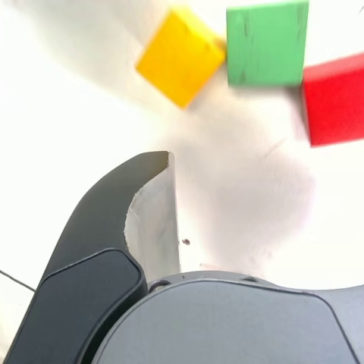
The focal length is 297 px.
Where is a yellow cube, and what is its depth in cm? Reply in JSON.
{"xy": [180, 56], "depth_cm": 16.7}
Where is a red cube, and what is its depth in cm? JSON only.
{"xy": [348, 98], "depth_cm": 15.4}
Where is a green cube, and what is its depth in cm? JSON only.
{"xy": [267, 42], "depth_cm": 15.3}
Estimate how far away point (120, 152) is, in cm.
25.8
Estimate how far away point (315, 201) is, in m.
0.231
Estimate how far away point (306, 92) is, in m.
0.158
